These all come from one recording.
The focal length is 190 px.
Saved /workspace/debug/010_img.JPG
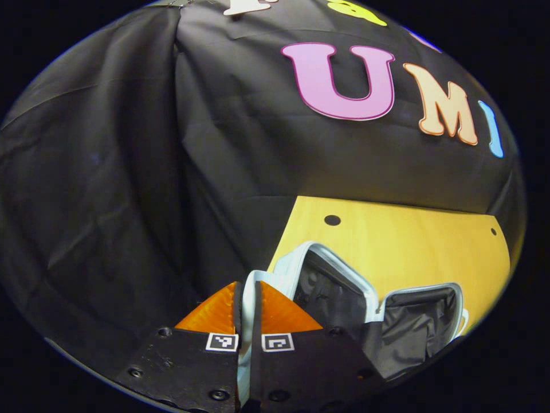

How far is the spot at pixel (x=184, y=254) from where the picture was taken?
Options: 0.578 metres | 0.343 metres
0.578 metres
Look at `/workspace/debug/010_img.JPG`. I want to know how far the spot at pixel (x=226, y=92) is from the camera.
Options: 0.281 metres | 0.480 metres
0.480 metres
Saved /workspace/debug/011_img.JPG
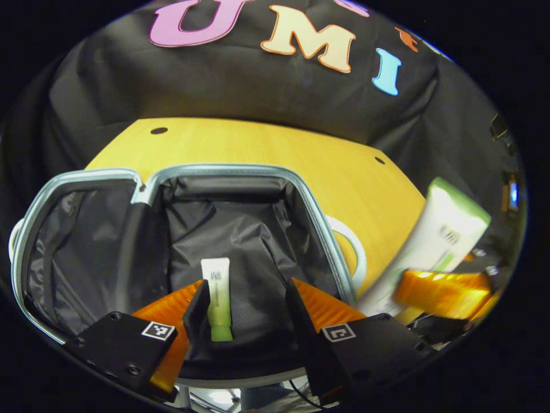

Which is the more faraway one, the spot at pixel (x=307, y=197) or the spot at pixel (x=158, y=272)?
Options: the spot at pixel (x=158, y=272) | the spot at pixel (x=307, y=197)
the spot at pixel (x=307, y=197)
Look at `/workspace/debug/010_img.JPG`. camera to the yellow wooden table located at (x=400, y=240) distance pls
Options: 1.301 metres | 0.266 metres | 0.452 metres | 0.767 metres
0.452 metres
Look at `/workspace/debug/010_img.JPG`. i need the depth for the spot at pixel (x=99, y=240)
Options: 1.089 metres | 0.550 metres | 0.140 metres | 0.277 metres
0.277 metres
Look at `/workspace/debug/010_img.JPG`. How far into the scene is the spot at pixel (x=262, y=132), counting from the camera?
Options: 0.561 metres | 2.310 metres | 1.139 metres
0.561 metres
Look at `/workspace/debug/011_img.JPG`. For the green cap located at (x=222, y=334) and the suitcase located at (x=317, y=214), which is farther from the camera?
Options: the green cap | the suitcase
the suitcase
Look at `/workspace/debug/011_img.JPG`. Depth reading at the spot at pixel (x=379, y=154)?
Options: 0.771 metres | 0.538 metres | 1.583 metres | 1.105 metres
0.771 metres
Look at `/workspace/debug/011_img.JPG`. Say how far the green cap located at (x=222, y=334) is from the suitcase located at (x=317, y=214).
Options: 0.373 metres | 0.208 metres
0.208 metres
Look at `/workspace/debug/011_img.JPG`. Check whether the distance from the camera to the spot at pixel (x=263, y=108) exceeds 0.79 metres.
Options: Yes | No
No
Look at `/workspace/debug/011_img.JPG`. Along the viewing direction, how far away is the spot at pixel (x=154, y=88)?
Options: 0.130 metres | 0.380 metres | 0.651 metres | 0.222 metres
0.380 metres
